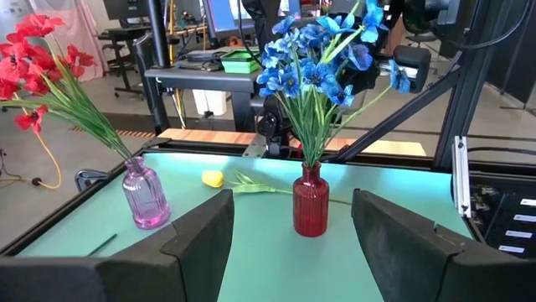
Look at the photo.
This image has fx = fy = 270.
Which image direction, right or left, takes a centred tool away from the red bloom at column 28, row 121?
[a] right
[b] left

a

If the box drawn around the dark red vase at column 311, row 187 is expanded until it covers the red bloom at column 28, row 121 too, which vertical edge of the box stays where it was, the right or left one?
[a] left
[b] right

b

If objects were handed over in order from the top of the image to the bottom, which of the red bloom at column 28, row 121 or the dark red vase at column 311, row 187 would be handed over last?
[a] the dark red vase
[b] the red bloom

a

